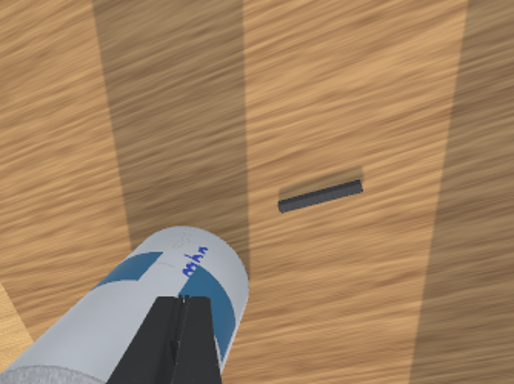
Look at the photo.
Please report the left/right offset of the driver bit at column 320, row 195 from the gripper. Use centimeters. About 5.1 centimeters right.
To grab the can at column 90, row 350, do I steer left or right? Left, as far as I can tell.
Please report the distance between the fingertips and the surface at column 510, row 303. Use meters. My estimate: 0.166 meters.
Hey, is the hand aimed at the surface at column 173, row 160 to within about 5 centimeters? Yes
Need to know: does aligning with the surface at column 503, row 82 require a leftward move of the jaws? No
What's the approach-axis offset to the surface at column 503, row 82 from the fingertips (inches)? Still 3.6 inches.
